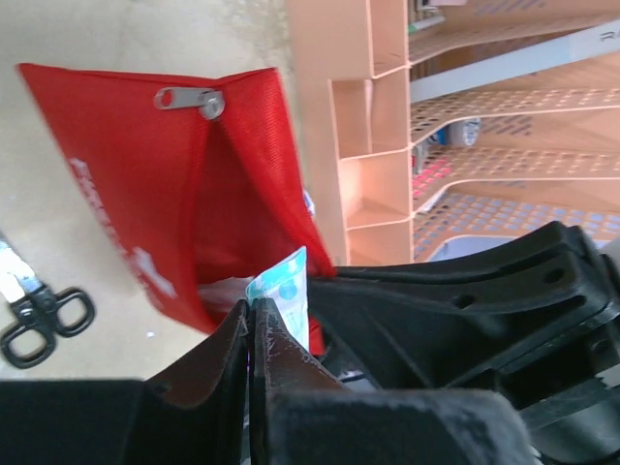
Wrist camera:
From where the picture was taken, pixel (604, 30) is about 32.3 cm away.
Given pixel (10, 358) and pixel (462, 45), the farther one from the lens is pixel (462, 45).
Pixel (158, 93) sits 16.3 cm from the camera.
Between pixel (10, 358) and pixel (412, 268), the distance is 25.7 cm.
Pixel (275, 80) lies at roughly 15.7 cm from the camera.
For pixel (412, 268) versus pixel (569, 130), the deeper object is pixel (569, 130).
